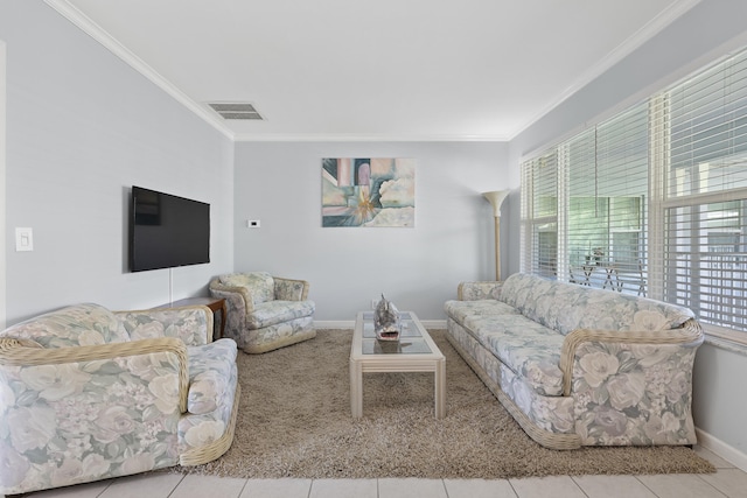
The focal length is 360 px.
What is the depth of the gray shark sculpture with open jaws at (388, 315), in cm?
279.7
